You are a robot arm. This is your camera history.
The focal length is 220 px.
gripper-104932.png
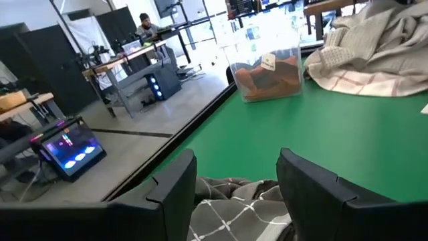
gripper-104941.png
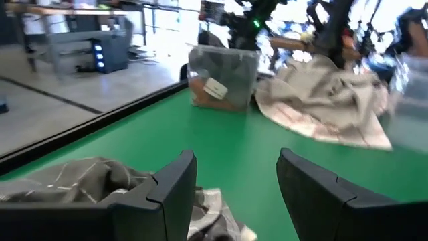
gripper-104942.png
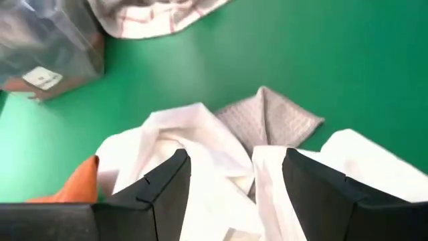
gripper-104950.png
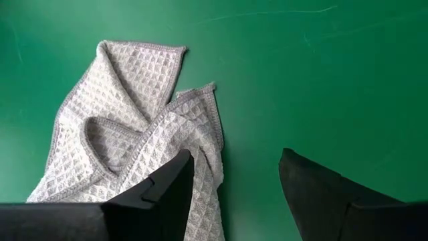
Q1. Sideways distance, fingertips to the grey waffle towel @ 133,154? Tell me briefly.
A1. Just about 0.070 m to the left.

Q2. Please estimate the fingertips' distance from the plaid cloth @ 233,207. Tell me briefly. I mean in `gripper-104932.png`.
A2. About 0.131 m.

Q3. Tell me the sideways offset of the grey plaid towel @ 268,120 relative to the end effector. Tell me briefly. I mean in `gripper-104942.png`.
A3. Roughly 0.048 m to the right for the grey plaid towel @ 268,120.

